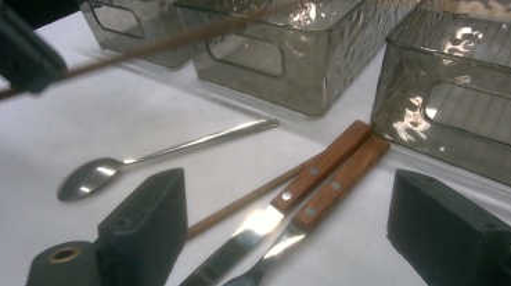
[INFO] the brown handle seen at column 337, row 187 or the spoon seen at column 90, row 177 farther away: spoon
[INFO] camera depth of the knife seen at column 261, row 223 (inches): 8
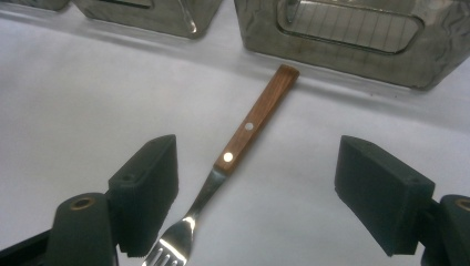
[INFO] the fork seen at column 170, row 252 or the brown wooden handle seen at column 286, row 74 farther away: brown wooden handle
